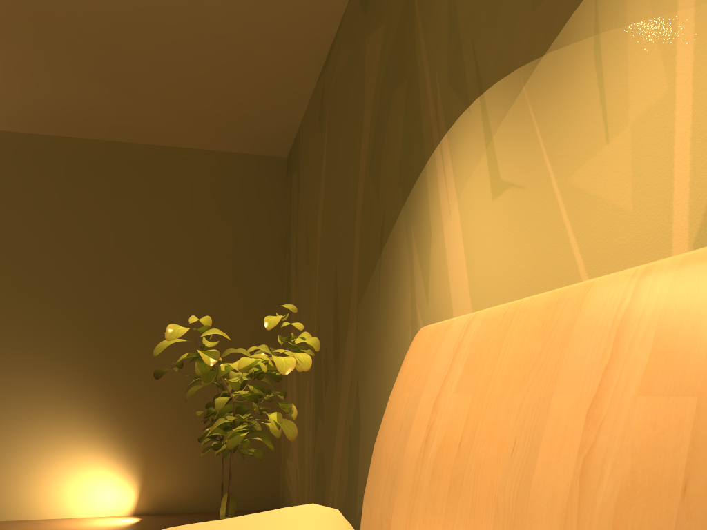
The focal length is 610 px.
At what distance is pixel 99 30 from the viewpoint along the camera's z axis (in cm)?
287

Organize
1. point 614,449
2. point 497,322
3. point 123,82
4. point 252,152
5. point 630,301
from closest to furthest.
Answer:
point 614,449
point 630,301
point 497,322
point 123,82
point 252,152

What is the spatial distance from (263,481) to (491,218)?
3229 millimetres

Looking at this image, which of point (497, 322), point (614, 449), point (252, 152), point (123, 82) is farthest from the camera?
point (252, 152)

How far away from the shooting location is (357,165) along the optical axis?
2.34 metres

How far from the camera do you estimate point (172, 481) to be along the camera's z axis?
3.82 metres

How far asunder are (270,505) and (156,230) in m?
1.95

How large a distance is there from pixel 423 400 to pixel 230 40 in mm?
2351

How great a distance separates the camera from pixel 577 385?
0.71 meters

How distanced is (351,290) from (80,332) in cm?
232

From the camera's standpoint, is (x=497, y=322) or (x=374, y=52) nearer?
(x=497, y=322)

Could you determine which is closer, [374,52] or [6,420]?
[374,52]

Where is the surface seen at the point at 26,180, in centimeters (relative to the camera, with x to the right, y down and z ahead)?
(-211, -55, 396)

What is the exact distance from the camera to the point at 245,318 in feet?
13.5

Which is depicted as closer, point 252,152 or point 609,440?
point 609,440

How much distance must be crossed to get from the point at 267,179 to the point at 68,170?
4.30 ft

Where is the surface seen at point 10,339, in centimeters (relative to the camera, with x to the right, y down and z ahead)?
(-210, 46, 376)

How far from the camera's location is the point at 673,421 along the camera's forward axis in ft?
1.80

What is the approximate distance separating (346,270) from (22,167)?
2.71m

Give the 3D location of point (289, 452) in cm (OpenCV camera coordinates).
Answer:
(-38, 110, 361)

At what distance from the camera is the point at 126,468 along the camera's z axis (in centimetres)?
377

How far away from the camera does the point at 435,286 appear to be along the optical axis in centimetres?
150

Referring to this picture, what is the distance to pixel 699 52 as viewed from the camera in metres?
0.72
